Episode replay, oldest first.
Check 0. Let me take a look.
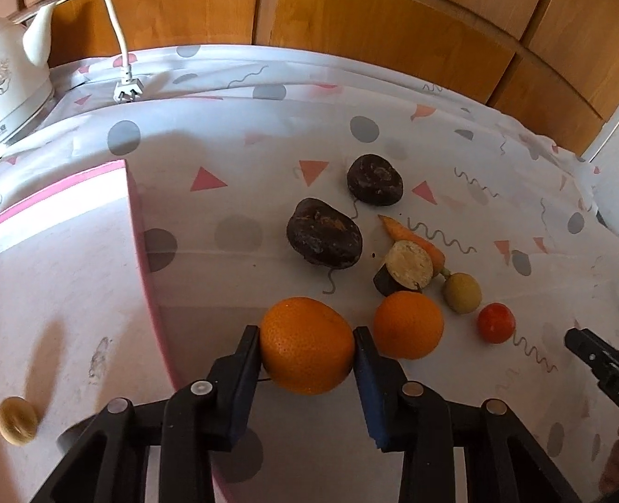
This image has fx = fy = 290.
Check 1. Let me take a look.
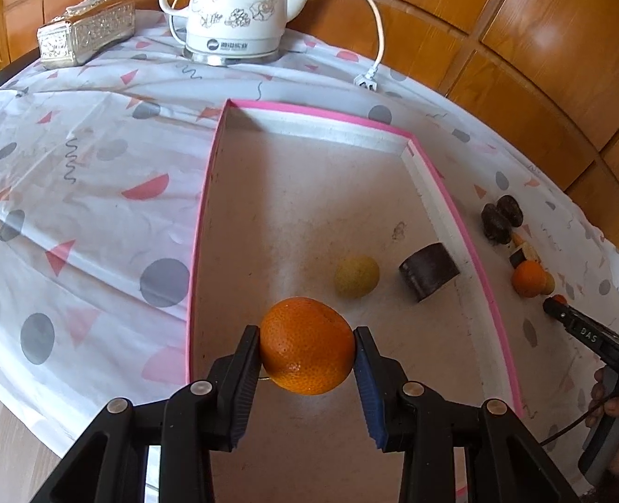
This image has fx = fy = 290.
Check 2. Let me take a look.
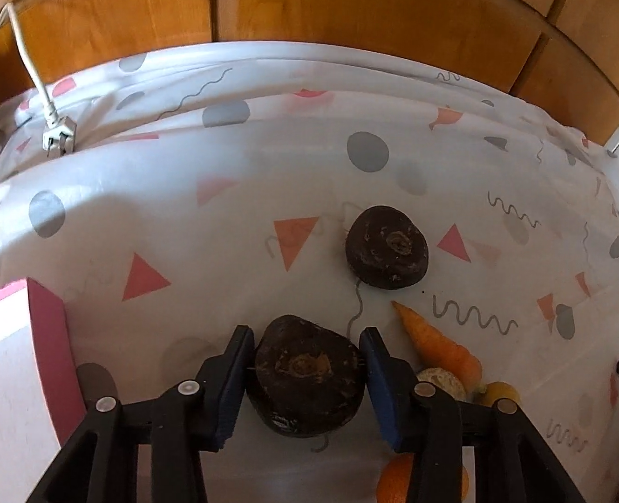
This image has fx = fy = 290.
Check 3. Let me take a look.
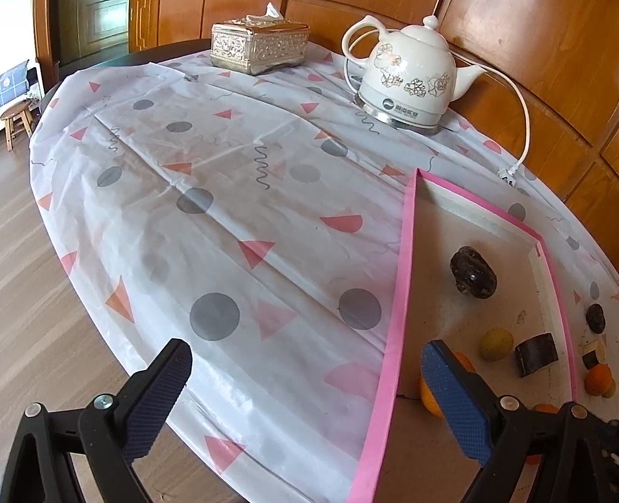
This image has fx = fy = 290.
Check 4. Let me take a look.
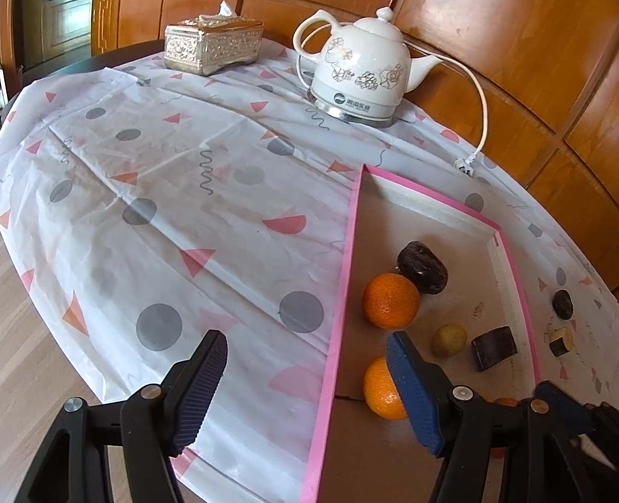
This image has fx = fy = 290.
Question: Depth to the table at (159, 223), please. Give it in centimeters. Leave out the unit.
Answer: 20.0

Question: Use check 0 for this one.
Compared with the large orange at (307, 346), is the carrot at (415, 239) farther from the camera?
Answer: Yep

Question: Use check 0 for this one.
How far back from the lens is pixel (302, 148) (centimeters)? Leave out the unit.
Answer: 23.4

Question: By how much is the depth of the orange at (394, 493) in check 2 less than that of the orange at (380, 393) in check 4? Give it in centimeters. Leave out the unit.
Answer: 6.2

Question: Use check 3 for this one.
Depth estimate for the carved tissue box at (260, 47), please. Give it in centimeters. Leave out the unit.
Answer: 40.5

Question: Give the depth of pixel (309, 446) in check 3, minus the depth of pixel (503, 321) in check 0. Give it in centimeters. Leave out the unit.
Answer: -2.9

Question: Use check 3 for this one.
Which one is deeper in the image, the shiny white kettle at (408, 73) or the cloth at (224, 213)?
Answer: shiny white kettle

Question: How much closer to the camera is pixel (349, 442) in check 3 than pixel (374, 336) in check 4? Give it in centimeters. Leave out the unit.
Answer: 5.7

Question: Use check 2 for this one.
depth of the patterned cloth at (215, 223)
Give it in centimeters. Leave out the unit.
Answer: 15.0

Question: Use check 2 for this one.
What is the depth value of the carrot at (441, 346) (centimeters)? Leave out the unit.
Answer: 12.1

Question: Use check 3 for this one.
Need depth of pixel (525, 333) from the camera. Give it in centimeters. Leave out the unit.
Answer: 20.2

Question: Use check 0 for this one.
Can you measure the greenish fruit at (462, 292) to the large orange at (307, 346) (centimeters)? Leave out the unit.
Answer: 12.1

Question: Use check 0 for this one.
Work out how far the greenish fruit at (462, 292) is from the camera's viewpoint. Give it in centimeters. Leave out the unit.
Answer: 16.7

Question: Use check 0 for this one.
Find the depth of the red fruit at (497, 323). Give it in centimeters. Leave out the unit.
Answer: 15.8

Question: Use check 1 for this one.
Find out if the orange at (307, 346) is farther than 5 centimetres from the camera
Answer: Yep

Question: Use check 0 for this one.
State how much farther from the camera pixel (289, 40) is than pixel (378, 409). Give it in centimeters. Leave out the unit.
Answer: 23.0

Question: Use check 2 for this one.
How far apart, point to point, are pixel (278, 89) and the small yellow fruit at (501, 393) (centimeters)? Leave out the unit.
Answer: 25.4

